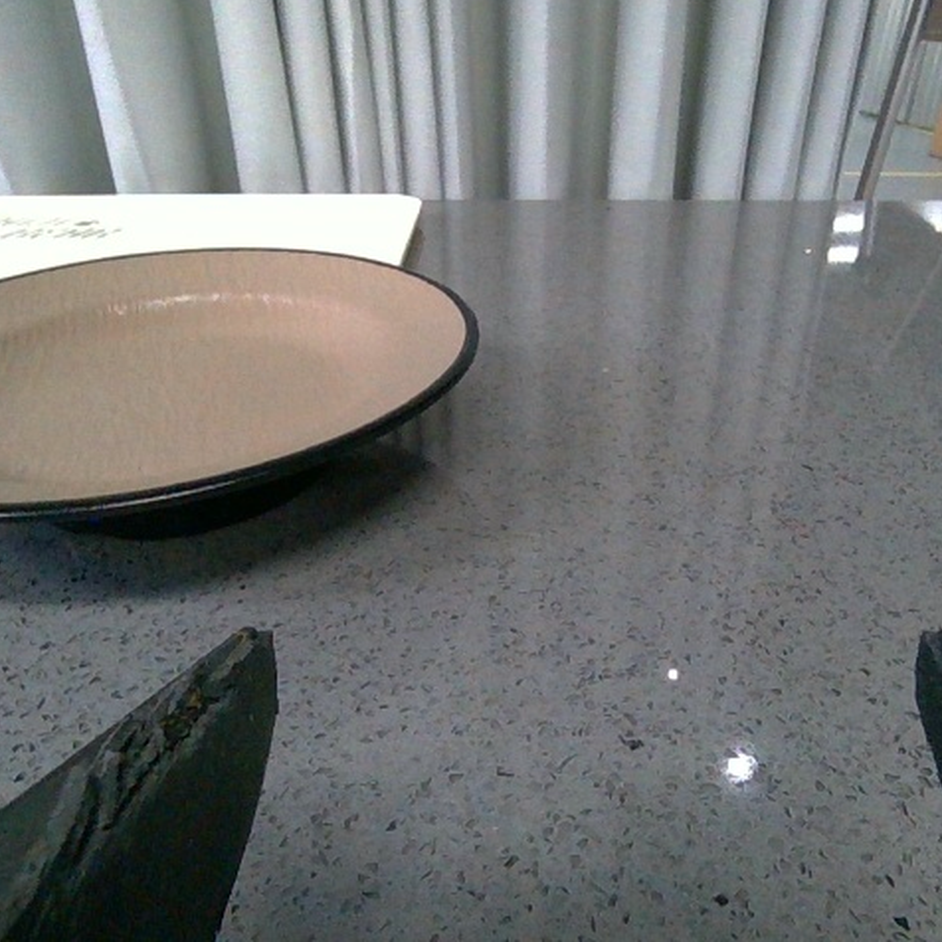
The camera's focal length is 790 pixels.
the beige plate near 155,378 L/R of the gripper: Left.
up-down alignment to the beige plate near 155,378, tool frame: 6 cm down.
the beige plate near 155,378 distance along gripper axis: 22 cm.
